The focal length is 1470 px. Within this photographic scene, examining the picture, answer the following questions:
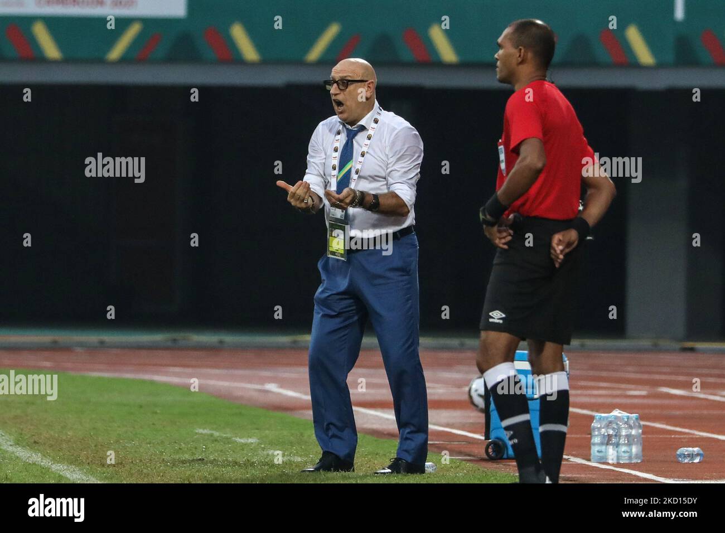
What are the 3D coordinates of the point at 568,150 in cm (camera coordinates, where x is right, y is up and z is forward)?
(102, 58, 727)

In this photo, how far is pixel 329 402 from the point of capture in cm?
880

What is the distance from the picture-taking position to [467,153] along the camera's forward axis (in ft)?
91.1

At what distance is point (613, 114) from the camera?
2725cm

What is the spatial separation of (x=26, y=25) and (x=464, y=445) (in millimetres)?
16253

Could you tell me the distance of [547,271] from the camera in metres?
7.21

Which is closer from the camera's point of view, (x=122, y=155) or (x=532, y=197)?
(x=532, y=197)

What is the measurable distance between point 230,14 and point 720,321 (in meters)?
10.7

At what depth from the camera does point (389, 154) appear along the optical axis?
8.59 m

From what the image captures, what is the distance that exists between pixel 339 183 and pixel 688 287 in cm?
1966

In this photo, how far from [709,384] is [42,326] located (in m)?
14.1

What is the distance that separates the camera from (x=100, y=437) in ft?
36.1

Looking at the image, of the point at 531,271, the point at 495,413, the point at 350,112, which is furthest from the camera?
the point at 495,413

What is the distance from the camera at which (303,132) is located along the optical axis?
91.2 ft

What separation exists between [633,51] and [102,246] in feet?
35.2

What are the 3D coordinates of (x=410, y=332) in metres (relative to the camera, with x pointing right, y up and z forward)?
(0.28, -0.39, 8.56)

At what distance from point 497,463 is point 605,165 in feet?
55.8

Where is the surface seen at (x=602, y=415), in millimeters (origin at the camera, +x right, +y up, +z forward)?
(1667, -1038, 10219)

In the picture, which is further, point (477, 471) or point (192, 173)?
point (192, 173)

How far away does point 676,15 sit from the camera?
2533 cm

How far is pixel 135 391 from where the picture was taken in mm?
15703

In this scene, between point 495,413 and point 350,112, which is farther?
point 495,413

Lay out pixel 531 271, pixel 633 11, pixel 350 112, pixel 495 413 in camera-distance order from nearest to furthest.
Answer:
pixel 531 271, pixel 350 112, pixel 495 413, pixel 633 11
